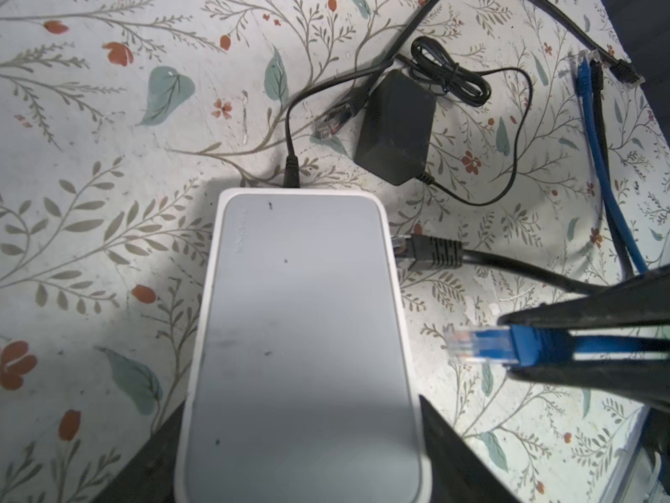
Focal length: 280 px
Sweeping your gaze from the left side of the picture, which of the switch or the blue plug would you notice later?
The blue plug

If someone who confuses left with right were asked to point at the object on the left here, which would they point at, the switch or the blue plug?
The blue plug

